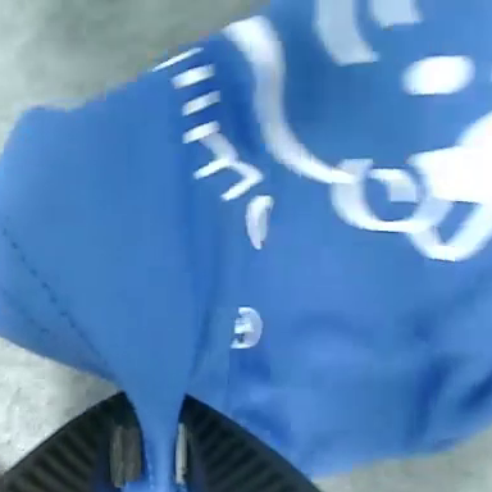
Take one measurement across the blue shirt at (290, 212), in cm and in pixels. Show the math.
Real size: about 14.1 cm
Edges: (211, 36), (400, 454)
Size in the image = sqrt((400 - 211)^2 + (454 - 36)^2) = 459 px
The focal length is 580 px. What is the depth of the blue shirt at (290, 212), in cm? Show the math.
Depth = focal length * real size / size in the image = 580 * 14.1 / 459 = 17.8 cm
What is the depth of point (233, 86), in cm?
14.4
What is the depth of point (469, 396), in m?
0.183
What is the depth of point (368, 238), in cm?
16.5
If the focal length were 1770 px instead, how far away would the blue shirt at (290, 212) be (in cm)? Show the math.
Depth = focal length * real size / size in the image = 1770 * 14.1 / 459 = 54.4 cm
